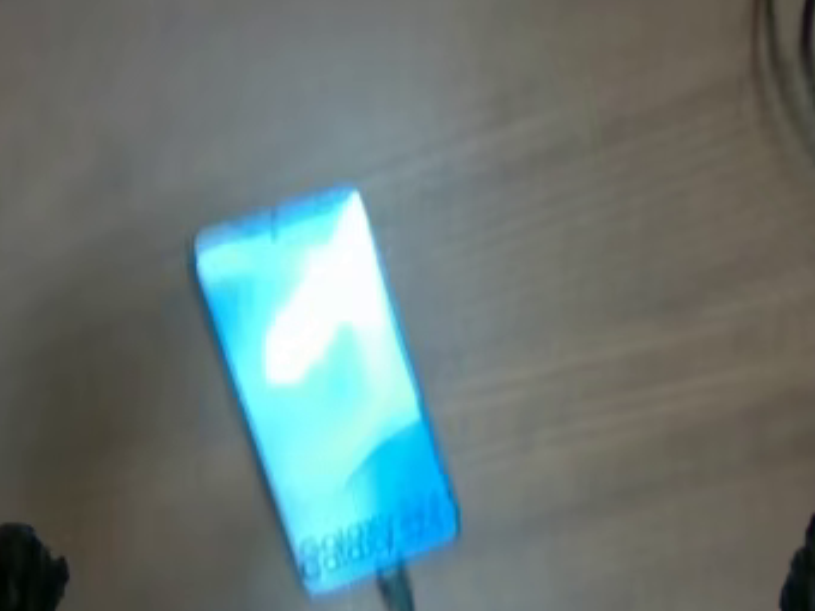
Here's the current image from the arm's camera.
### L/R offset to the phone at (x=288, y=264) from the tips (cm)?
left by 6.0

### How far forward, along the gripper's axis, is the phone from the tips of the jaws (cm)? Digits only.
23.2

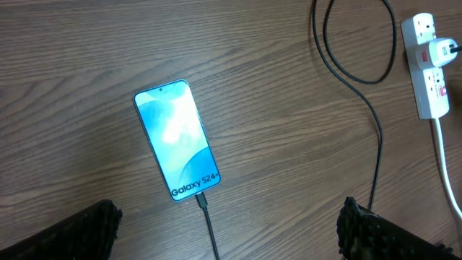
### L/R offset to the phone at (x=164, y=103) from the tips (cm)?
left by 9.1

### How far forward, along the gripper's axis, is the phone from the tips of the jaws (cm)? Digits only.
22.9

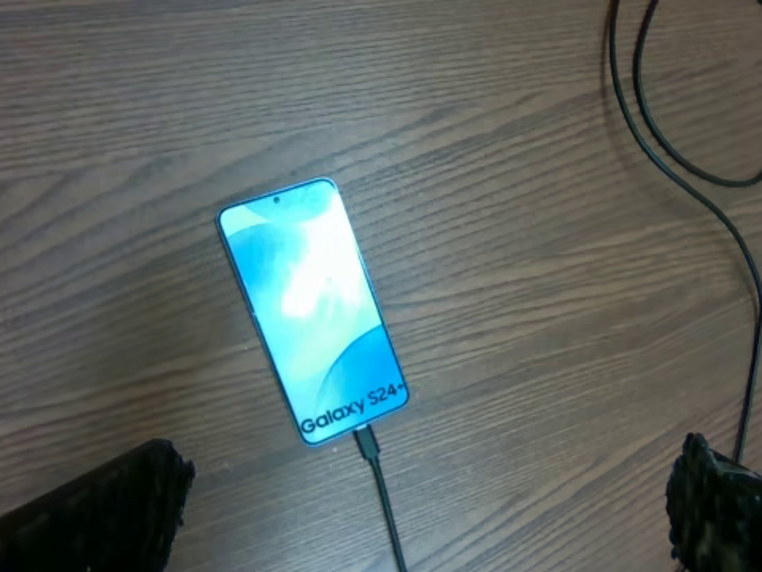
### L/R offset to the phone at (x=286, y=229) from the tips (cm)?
left by 9.1

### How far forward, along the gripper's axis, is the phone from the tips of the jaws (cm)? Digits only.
22.9

